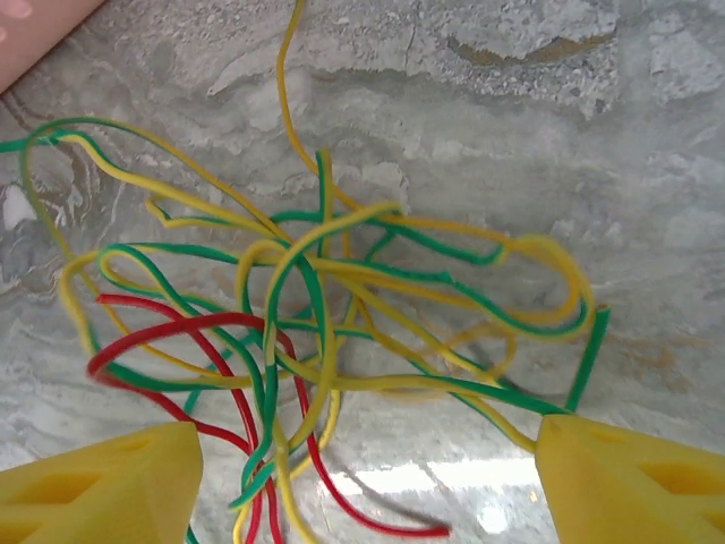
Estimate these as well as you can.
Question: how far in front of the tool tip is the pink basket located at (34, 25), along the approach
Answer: ~0.105 m

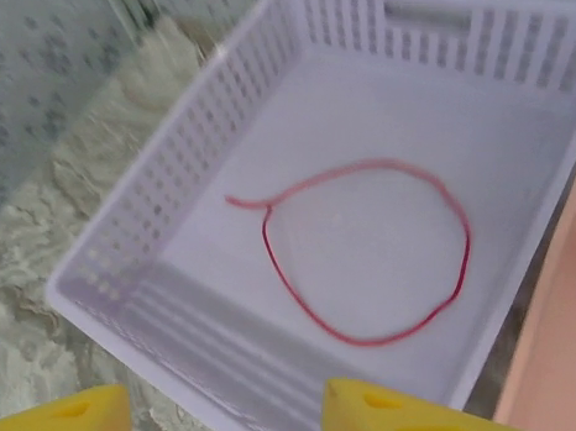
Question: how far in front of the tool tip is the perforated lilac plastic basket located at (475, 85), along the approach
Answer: ~0.325 m

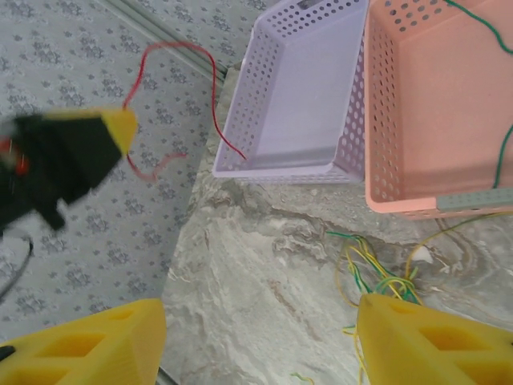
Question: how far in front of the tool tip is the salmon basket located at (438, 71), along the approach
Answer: ~0.347 m

